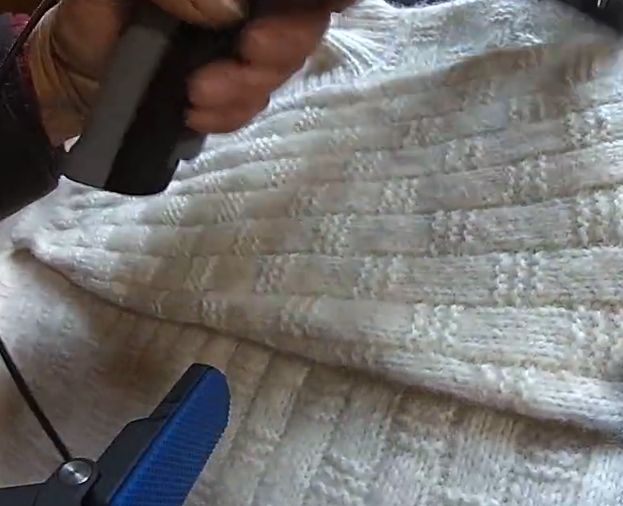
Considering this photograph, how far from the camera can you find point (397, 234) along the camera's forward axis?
15.6cm

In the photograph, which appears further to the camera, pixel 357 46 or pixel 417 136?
pixel 357 46

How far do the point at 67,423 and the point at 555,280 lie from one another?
217 mm

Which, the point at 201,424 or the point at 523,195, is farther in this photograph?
the point at 523,195

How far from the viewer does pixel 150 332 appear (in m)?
0.209

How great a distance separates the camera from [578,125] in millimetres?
137

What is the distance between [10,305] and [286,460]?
243 mm

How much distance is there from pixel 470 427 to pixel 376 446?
0.092ft

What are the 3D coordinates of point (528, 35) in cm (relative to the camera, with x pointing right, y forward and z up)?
(8.5, 17.3, 8.9)

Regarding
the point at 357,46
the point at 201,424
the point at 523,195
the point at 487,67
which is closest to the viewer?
the point at 201,424

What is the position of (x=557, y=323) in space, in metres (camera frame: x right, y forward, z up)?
(0.061, 0.113, -0.019)

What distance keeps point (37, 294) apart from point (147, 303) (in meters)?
0.123

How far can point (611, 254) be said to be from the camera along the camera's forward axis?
0.111 meters

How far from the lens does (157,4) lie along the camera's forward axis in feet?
0.423

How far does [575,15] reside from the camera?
6.34 inches

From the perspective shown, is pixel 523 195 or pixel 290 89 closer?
pixel 523 195

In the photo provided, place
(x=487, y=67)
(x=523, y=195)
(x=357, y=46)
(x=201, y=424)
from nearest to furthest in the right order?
(x=201, y=424), (x=523, y=195), (x=487, y=67), (x=357, y=46)

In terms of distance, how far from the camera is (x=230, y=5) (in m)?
0.124

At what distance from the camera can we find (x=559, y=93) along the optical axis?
0.149 metres

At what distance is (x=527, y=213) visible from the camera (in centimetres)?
13.3

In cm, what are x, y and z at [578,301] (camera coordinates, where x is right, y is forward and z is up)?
(6.7, 11.2, -1.3)

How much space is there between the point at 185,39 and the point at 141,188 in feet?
0.168

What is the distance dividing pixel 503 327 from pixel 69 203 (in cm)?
30.1
